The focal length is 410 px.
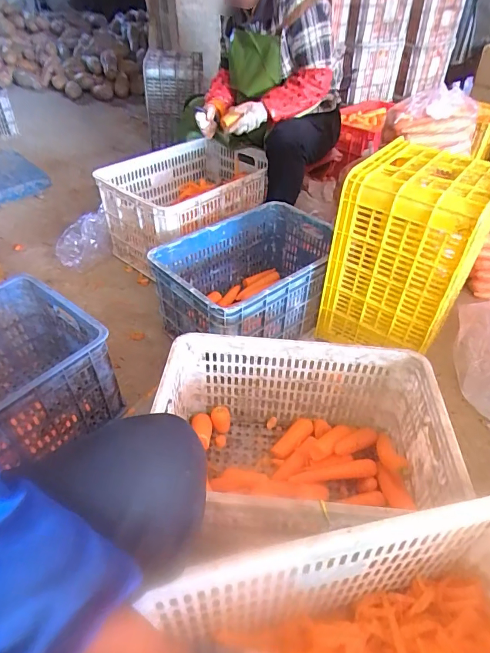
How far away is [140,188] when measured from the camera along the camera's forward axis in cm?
164.5

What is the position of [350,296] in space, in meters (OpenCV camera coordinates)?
(0.290, -0.082, 1.120)

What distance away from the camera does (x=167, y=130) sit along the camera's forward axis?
2234 millimetres

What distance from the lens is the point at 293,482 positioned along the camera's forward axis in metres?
0.868

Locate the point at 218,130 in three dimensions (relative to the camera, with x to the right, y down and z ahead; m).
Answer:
(-0.104, -0.767, 1.588)

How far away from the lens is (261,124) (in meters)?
1.573

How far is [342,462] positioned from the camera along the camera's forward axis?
89.2 centimetres

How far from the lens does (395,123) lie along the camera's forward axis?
1.286 m

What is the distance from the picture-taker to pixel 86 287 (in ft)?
4.883

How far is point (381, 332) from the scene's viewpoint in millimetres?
1102

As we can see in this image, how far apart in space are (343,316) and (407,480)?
0.497m

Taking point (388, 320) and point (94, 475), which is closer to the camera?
point (94, 475)

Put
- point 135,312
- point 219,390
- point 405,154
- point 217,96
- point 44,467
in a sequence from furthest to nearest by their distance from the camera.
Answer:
1. point 217,96
2. point 135,312
3. point 405,154
4. point 219,390
5. point 44,467

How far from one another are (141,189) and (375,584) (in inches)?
59.85

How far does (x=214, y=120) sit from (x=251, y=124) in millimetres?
144

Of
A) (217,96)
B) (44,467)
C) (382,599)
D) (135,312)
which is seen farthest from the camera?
(217,96)

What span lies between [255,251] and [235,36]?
1.037m

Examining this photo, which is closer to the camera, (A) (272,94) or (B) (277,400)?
(B) (277,400)

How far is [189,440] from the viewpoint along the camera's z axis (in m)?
0.442

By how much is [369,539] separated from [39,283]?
90.9 centimetres

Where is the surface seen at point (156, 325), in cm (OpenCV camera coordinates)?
(-28.9, -0.5, 133.0)

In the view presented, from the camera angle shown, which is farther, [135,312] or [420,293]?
[135,312]

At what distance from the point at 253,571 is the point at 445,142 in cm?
130.0
